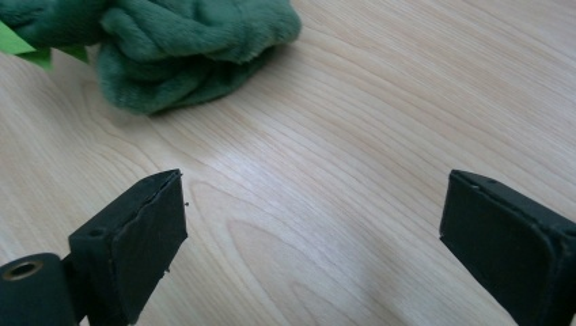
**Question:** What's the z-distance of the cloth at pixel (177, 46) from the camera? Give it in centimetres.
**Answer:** 12.3 centimetres.

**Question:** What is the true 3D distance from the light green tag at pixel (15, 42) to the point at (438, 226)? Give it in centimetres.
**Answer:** 20.1 centimetres.

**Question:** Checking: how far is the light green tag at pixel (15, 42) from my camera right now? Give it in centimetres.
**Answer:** 12.5 centimetres.

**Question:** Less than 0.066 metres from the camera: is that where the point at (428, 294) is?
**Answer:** No.

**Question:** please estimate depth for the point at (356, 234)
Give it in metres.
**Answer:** 0.132 metres.

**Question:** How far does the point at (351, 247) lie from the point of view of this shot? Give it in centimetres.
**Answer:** 12.9 centimetres.

